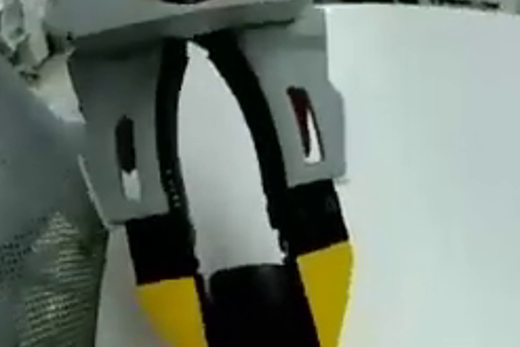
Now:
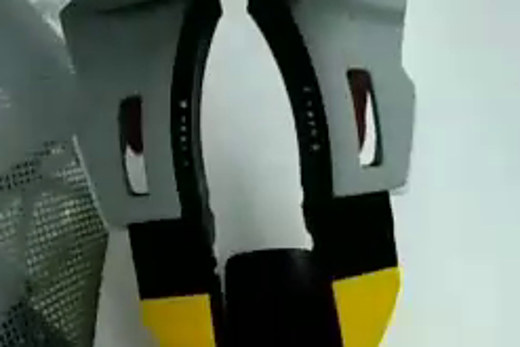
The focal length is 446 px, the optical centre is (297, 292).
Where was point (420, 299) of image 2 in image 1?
[388, 296]
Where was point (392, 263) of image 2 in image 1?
[343, 238]
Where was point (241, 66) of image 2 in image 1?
[211, 125]
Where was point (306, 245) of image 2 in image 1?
[275, 253]
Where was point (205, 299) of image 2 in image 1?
[191, 283]
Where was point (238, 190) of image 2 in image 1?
[216, 220]
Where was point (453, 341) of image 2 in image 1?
[423, 318]
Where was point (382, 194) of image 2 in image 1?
[326, 182]
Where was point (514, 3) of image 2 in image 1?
[454, 48]
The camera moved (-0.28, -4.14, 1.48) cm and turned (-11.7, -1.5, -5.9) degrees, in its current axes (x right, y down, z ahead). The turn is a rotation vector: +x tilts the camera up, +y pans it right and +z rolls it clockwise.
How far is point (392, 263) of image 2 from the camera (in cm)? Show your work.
Match in image 1: (343, 238)
Lens distortion: small
With the camera's turn undone = (343, 238) rotated by (11.7, 1.5, 5.9) degrees = (368, 148)
Parallax in y = 148 − 263 = -115 px
Pixels from centre = 148 − 292 = -144 px
Depth = (focal length × move down − pixels from centre × move ahead) ÷ parallax = (446 × (-4.14) − (-144) × 1.48) ÷ (-115) = (-1846.44 − (-213.12)) ÷ (-115) = -1633.32 ÷ (-115) = 14.2 cm
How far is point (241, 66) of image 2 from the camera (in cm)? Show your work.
Match in image 1: (211, 125)
Lens distortion: too large to triangulate
Estimated depth ≈ 27.1 cm
